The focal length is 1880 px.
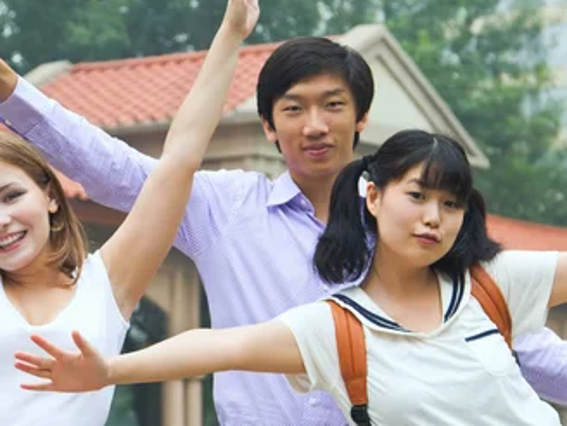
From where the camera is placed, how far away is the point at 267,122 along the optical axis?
3948 mm

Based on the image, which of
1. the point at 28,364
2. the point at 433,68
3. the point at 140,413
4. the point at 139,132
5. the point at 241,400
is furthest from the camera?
the point at 433,68

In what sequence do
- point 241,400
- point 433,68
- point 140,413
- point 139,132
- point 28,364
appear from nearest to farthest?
point 28,364 < point 241,400 < point 139,132 < point 140,413 < point 433,68

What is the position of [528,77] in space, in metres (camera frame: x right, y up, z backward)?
(4.16, 2.31, -32.05)

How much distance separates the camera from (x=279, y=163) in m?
18.6

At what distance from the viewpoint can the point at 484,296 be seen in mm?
3470

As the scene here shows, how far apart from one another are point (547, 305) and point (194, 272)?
15.6m

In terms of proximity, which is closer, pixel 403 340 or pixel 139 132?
pixel 403 340

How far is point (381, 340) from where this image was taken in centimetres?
337

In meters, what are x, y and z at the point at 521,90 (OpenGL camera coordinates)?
(3.79, 1.94, -29.98)

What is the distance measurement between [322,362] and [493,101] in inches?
1054

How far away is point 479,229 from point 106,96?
16.5 meters

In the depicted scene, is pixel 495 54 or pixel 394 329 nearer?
pixel 394 329

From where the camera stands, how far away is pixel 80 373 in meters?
3.03

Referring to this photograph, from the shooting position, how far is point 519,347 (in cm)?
388

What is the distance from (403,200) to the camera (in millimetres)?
3415

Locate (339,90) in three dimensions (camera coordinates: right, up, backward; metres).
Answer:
(0.11, 0.25, -3.82)

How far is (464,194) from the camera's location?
11.3ft

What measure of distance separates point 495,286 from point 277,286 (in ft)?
1.73

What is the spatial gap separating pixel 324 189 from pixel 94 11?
88.1ft

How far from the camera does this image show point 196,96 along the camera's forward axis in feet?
12.2

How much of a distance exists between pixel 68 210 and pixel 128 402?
29206 millimetres

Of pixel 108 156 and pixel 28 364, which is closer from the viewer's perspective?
pixel 28 364
